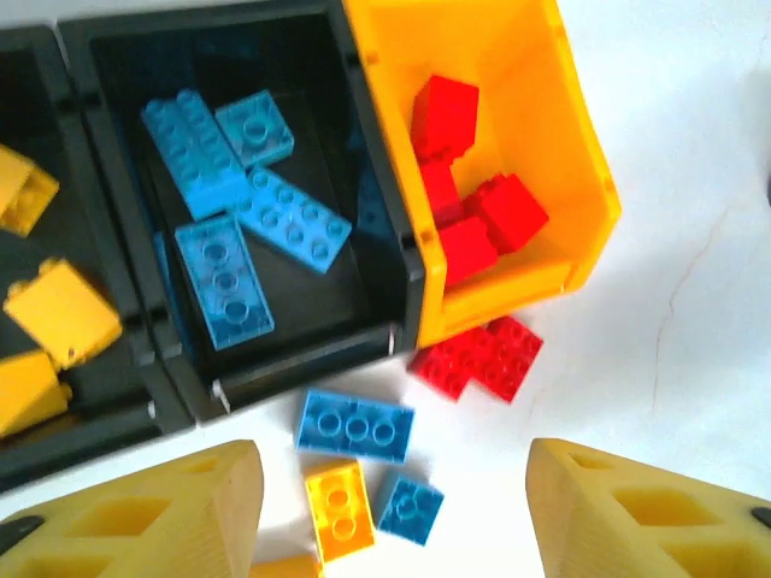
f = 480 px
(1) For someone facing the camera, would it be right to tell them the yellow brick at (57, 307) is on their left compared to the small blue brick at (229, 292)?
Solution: no
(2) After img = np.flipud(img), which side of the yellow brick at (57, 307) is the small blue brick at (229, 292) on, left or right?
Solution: right
